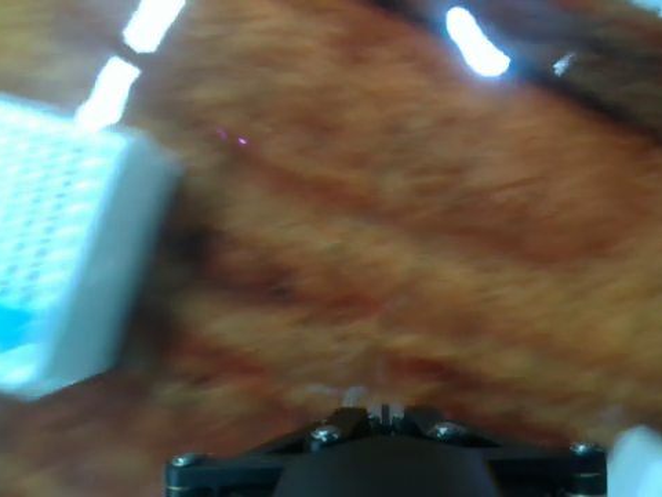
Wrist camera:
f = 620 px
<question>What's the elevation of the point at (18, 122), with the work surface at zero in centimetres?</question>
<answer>5.6 cm</answer>
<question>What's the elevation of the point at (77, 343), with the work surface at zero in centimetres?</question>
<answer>3.3 cm</answer>
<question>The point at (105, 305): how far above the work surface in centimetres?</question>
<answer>2.2 cm</answer>
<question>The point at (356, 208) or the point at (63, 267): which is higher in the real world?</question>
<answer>the point at (63, 267)</answer>
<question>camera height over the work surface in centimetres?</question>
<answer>33.5 cm</answer>
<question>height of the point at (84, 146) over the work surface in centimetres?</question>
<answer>5.6 cm</answer>
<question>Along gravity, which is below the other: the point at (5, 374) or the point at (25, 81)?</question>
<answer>the point at (25, 81)</answer>
